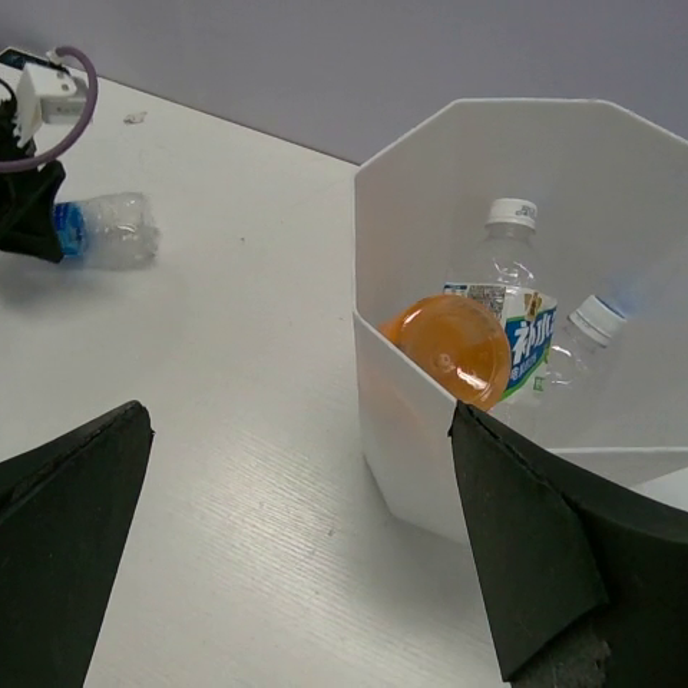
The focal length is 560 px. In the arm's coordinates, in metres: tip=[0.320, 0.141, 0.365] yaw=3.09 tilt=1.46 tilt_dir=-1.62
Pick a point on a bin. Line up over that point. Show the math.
Bin: at (410, 459)
Where the gripper would land: (318, 612)
Offset right in the picture ≈ 0.054 m
Offset up in the picture ≈ 0.057 m
Picture right, in the arm's axes = (cos(yaw), sin(yaw)) = (cos(3.09), sin(3.09)) = (-0.999, 0.052)
Picture up, in the arm's axes = (-sin(yaw), cos(yaw)) = (-0.052, -0.999)
Move = offset right · picture right + offset up · picture up = 0.054 · (-0.999, 0.052) + 0.057 · (-0.052, -0.999) = (-0.057, -0.054) m
New position = tip + move = (0.320, 0.141) + (-0.057, -0.054) = (0.263, 0.087) m
Length of the move = √((-0.057)² + (-0.054)²) = 0.079 m
Already lined up (within 0.02 m)? 0.079 ≥ 0.02, so no
